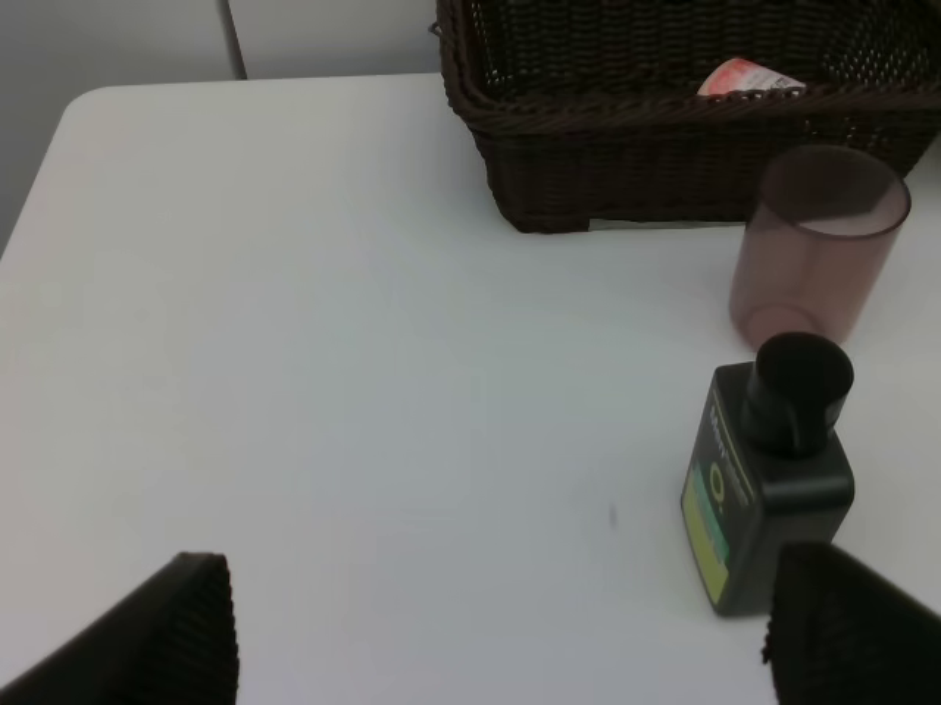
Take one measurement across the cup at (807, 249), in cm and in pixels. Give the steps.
Physical size ≈ 6.3 cm
Endpoints: (750, 222), (873, 281)
Size in the image = sqrt((873 - 750)^2 + (281 - 222)^2) = 136 px
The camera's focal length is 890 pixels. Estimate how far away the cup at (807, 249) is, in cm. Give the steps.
Depth = focal length * physical size / size in the image = 890 * 6.3 / 136 = 41.2 cm
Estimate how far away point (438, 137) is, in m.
0.614
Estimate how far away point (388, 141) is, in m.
0.613
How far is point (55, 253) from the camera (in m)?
0.546
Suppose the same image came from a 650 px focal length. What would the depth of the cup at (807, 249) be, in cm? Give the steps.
Depth = focal length * physical size / size in the image = 650 * 6.3 / 136 = 30.1 cm
